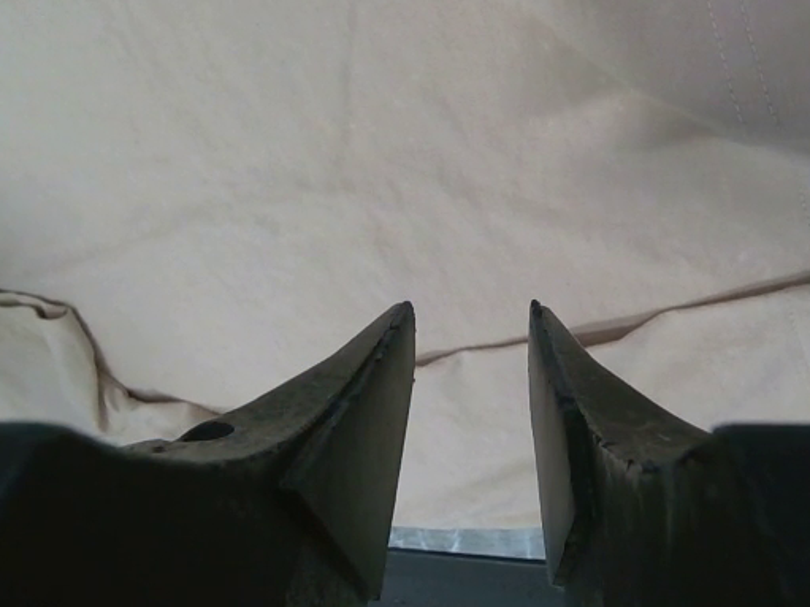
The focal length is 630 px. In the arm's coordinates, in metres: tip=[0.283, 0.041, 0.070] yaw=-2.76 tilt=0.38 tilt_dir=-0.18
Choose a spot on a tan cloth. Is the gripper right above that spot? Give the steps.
Tan cloth: pixel (290, 100)
Where the gripper would land: (537, 186)
Error right in the image ≈ -0.084 m
Error up in the image ≈ 0.017 m
Image right, in the arm's axes = (cos(yaw), sin(yaw)) = (cos(-2.76), sin(-2.76)) = (-0.928, -0.372)
Image up, in the arm's axes = (-sin(yaw), cos(yaw)) = (0.372, -0.928)
Move = error right × image right + error up × image up = -0.084 × (-0.928, -0.372) + 0.017 × (0.372, -0.928) = (0.084, 0.015) m
Target = tip + move = (0.283, 0.041) + (0.084, 0.015) = (0.367, 0.056) m
Length of the move = √(0.084² + 0.015²) = 0.085 m
Lined up (within 0.02 m)? 0.085 ≥ 0.02, so no
